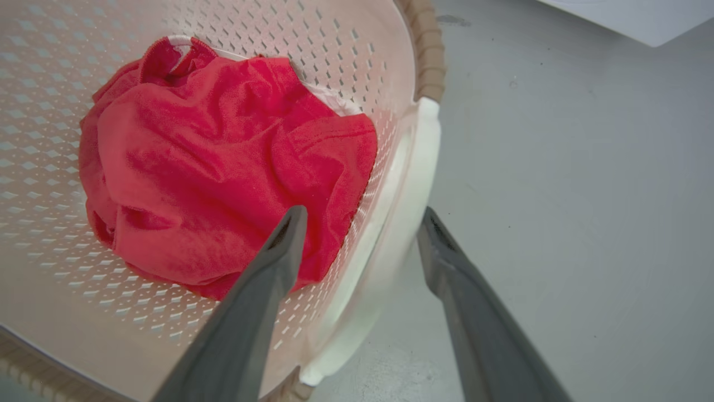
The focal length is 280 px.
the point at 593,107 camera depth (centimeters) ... 29.0
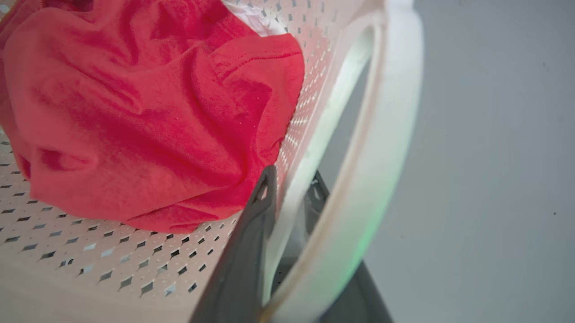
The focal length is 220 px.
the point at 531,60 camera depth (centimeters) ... 35.0
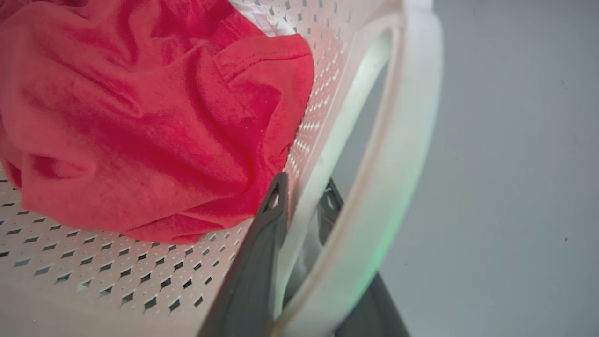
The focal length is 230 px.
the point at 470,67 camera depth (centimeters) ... 37.0
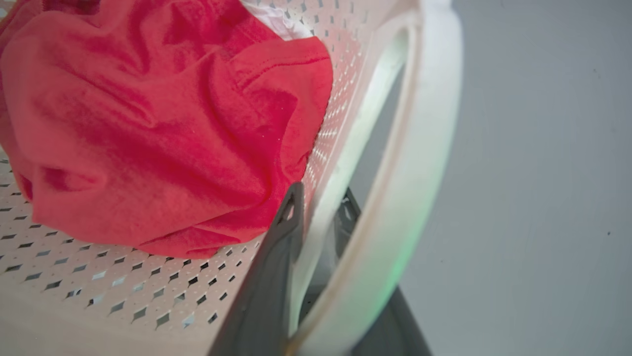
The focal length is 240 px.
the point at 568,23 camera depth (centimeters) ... 35.1
